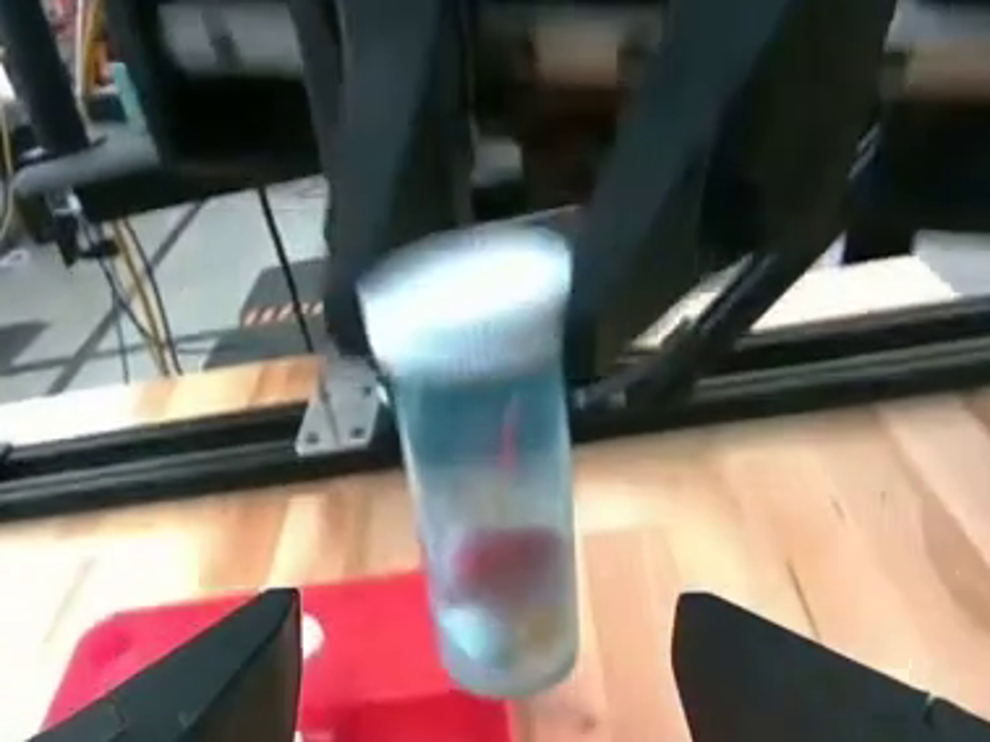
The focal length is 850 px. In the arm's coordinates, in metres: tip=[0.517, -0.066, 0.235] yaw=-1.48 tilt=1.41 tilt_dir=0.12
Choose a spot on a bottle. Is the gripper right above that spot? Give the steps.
Bottle: at (463, 296)
Spot straight below the gripper: (493, 625)
Error right in the image ≈ 0.002 m
Error up in the image ≈ 0.001 m
Image right, in the arm's axes = (cos(yaw), sin(yaw)) = (cos(-1.48), sin(-1.48)) = (0.091, -0.996)
Image up, in the arm's axes = (-sin(yaw), cos(yaw)) = (0.996, 0.091)
Move = error right * image right + error up * image up = 0.002 * (0.091, -0.996) + 0.001 * (0.996, 0.091) = (0.001, -0.002) m
New position = tip + move = (0.517, -0.066) + (0.001, -0.002) = (0.518, -0.068) m
Length of the move = sqrt(0.001^2 + (-0.002)^2) = 0.002 m
Lined up (within 0.02 m)? 0.002 < 0.02, so yes
